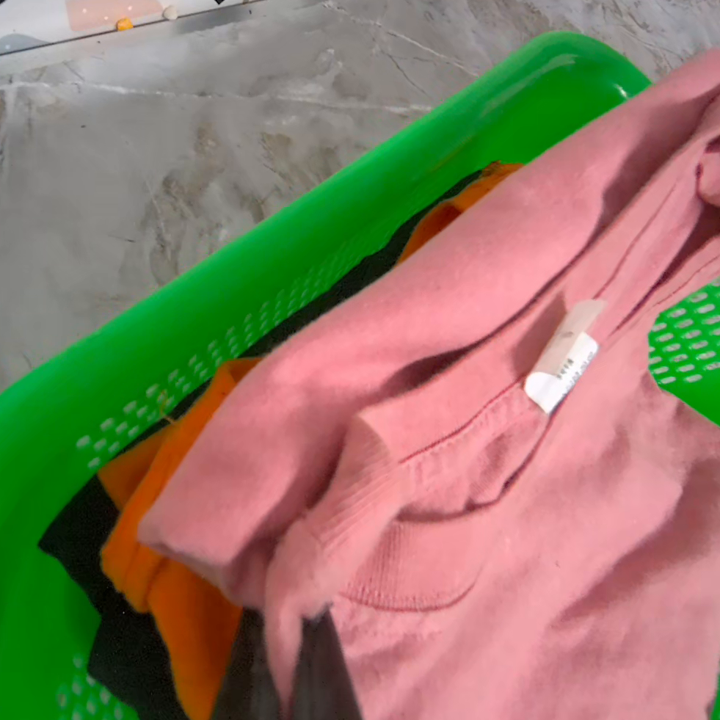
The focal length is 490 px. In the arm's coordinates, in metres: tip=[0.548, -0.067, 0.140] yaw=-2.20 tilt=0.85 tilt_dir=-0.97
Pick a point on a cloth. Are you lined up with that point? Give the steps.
Cloth: pixel (519, 548)
Going straight down, the gripper lands at: (189, 568)
Error right in the picture ≈ 0.103 m
Error up in the picture ≈ 0.008 m
Picture right, in the arm's axes = (cos(yaw), sin(yaw)) = (cos(-2.20), sin(-2.20)) = (-0.589, -0.808)
Picture up, in the arm's axes = (-sin(yaw), cos(yaw)) = (0.808, -0.589)
Move = error right × picture right + error up × picture up = 0.103 × (-0.589, -0.808) + 0.008 × (0.808, -0.589) = (-0.054, -0.088) m
New position = tip + move = (0.548, -0.067) + (-0.054, -0.088) = (0.494, -0.155) m
Length of the move = √((-0.054)² + (-0.088)²) = 0.103 m
Lined up (within 0.02 m)? 0.103 ≥ 0.02, so no
